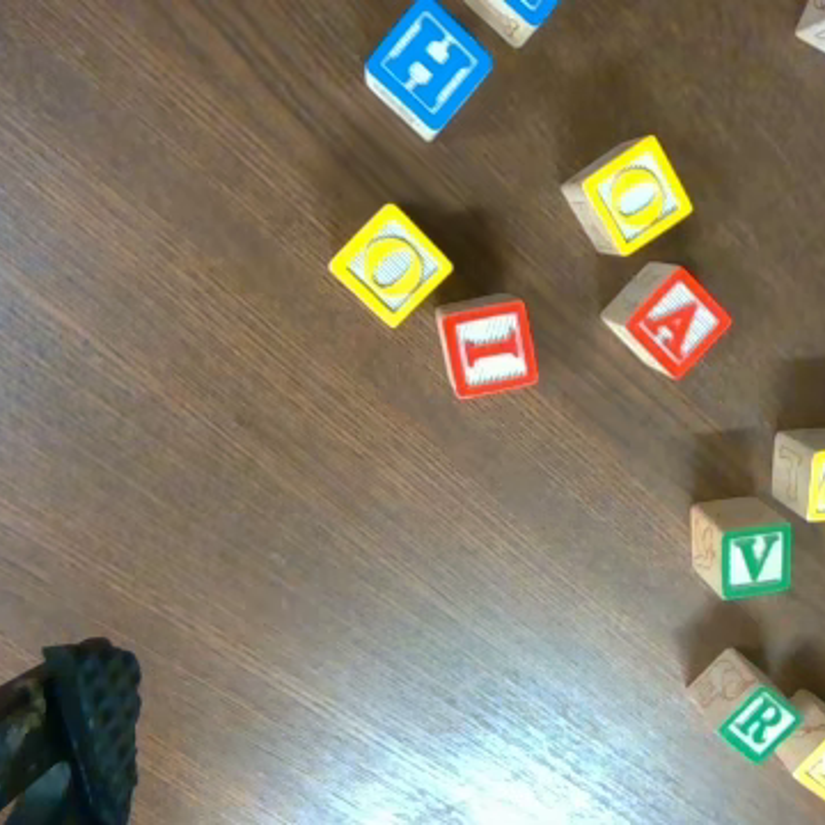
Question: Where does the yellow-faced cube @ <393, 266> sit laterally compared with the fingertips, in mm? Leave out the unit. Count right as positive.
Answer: -36

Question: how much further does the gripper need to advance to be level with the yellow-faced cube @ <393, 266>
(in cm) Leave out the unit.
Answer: 17.4

